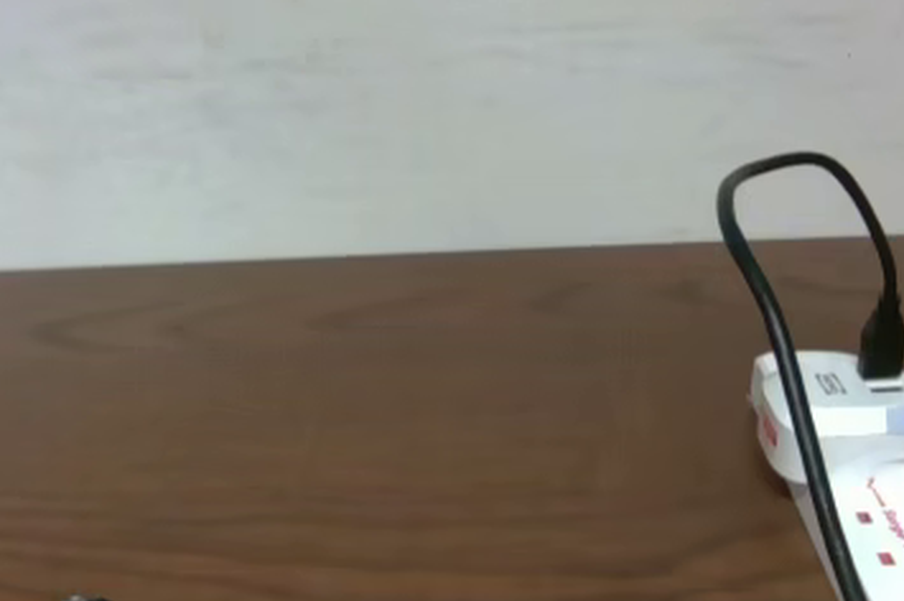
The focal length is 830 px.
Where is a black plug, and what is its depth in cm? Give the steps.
Position in the image: (884, 327)
Edge pixels: (882, 296), (882, 378)
Span in the image = 378 - 296 = 82 px
Actual span ≈ 3.3 cm
Depth = focal length · actual span / span in the image = 830 · 3.3 / 82 = 33.4 cm
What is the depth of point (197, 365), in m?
0.500
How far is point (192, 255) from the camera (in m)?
0.635
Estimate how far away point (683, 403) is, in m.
0.429
